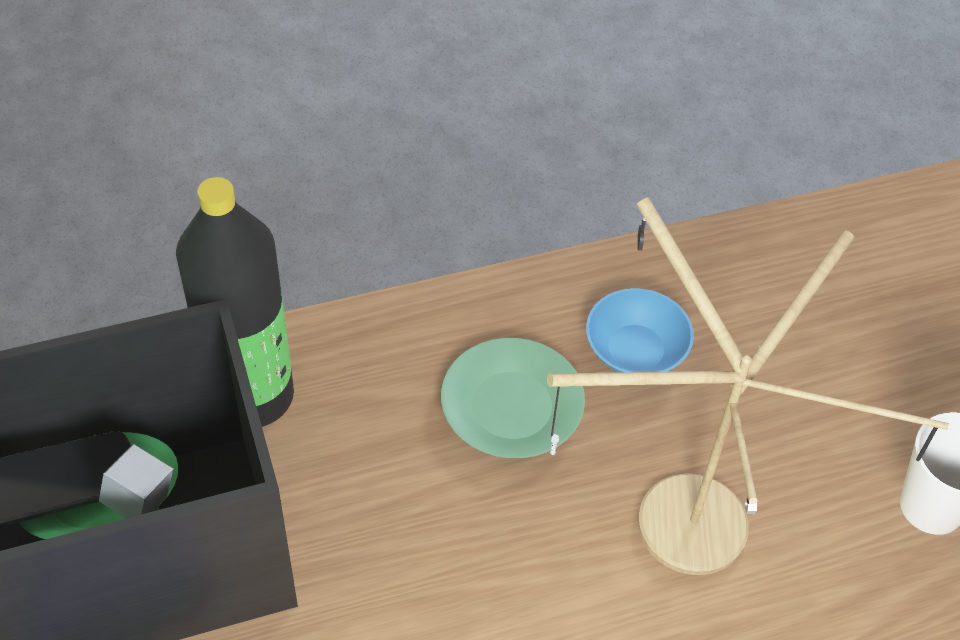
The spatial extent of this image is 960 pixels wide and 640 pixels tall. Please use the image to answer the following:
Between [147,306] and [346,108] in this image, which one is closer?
[147,306]

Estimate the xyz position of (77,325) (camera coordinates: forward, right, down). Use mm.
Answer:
(2276, -652, 9)

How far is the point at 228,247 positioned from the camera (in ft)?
3.991

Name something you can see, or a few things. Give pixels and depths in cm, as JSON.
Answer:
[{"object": "bowl", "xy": [639, 331], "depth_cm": 150.3}, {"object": "bottle", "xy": [248, 285], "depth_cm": 124.0}]

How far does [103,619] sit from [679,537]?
21.07 inches

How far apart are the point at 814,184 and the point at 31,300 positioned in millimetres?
1366

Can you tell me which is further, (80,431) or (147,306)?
(147,306)

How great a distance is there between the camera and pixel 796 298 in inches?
47.21

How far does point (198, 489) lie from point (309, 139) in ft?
4.153

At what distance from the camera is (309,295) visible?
232.8cm

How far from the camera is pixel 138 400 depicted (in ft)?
4.269

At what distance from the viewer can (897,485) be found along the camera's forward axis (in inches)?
55.32

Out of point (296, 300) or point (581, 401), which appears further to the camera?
point (296, 300)

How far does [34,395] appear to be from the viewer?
1.247 meters

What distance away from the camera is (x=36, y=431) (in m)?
1.289

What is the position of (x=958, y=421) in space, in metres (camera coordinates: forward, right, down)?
(1.194, 0.407, 0.086)

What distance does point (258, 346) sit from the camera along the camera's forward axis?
131.4 centimetres

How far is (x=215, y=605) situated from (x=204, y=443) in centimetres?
19.6
